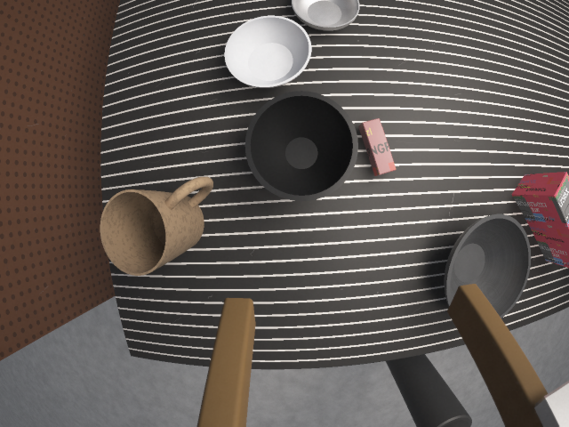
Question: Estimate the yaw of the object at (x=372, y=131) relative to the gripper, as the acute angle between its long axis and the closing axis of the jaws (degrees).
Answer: Approximately 73 deg

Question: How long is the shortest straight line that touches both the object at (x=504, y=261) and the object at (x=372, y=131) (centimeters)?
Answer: Approximately 10 cm

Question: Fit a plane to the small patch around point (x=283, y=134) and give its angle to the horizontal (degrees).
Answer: Approximately 49 deg

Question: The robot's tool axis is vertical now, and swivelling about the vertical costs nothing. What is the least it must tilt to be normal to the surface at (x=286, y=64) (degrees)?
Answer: Approximately 1 deg

